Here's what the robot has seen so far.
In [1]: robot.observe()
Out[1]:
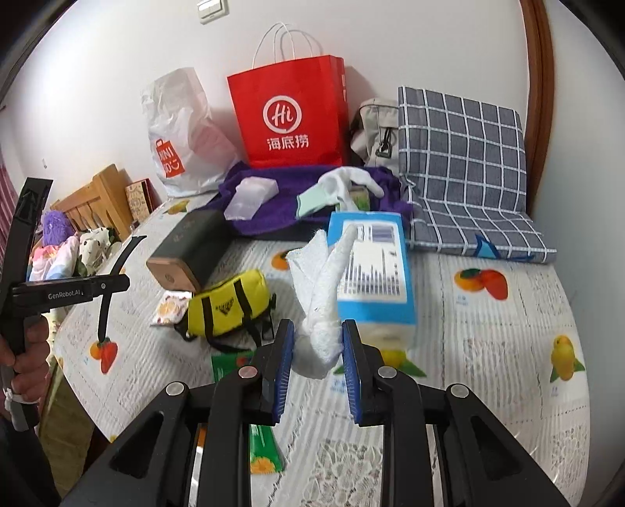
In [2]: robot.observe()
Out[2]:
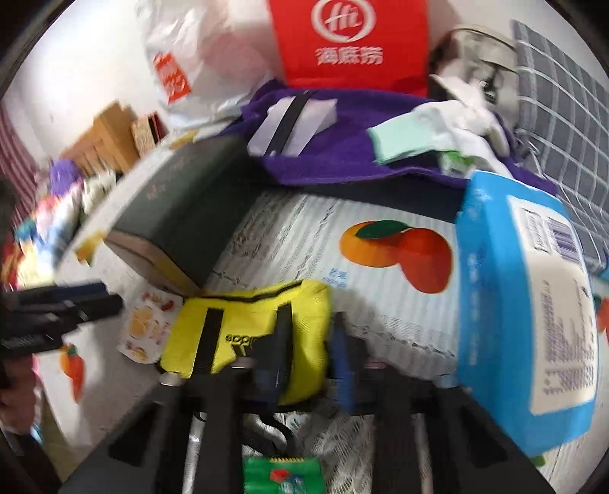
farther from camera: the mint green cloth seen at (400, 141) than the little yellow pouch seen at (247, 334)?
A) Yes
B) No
A
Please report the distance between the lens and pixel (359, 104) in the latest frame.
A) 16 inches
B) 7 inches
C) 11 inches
C
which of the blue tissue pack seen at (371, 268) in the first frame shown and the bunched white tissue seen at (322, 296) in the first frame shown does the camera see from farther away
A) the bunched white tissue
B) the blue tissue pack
B
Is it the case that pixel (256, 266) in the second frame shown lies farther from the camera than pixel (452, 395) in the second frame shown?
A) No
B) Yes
B
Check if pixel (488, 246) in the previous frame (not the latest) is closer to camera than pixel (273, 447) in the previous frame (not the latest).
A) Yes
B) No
B
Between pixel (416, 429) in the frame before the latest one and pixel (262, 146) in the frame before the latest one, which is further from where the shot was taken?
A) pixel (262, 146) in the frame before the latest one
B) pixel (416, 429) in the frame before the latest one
A
